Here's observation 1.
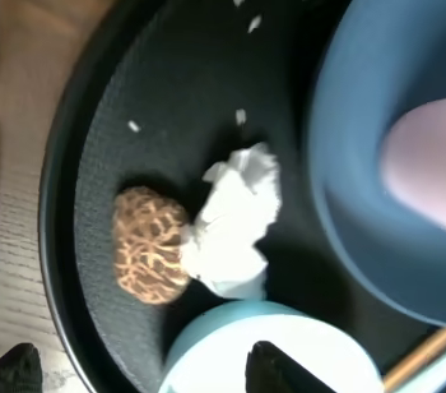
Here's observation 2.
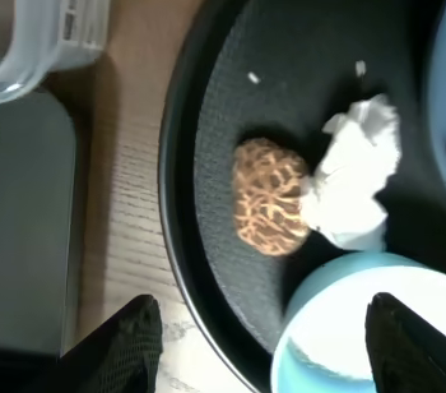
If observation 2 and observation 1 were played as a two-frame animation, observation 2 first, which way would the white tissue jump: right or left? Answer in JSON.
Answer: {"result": "left"}
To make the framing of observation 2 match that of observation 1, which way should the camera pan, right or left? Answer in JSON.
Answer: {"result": "right"}
